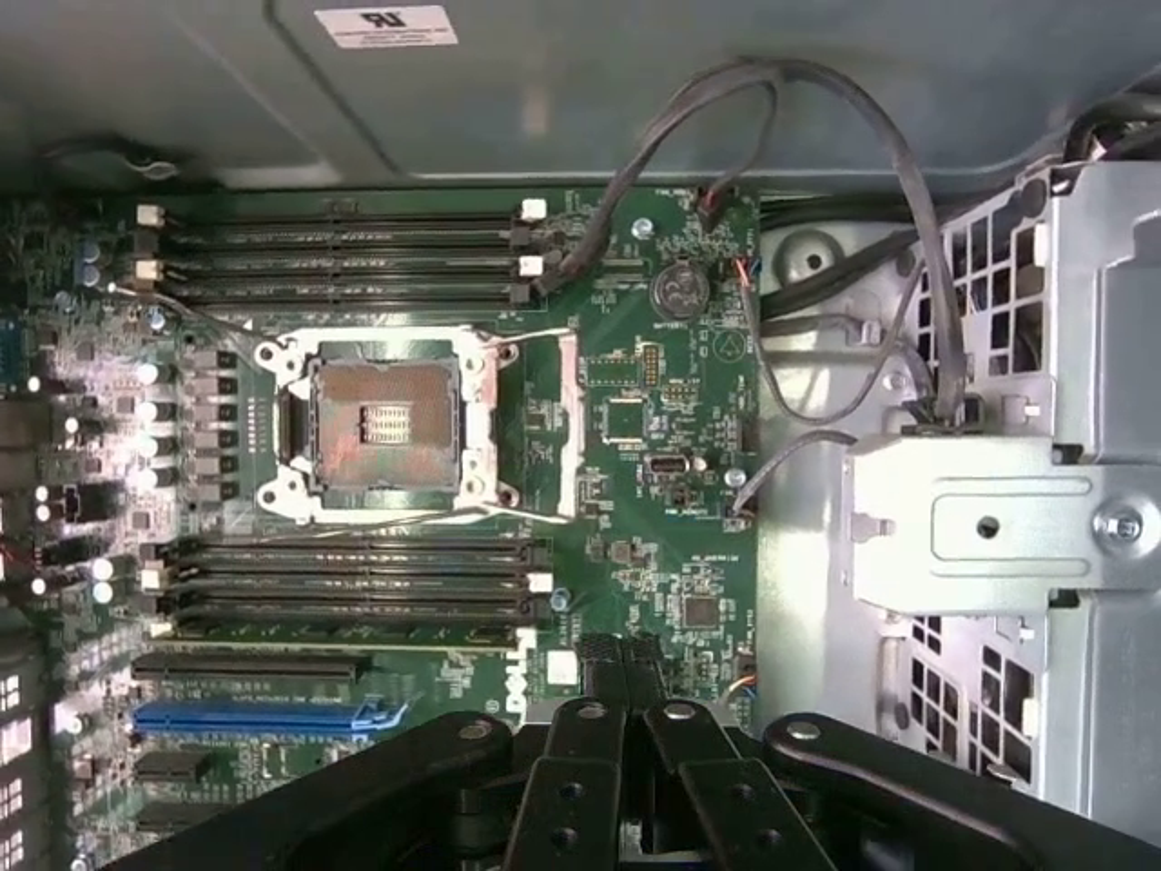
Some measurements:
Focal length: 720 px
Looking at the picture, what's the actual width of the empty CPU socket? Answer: 5.6 cm
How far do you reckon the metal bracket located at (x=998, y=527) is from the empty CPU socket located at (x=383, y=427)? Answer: 21.0 cm
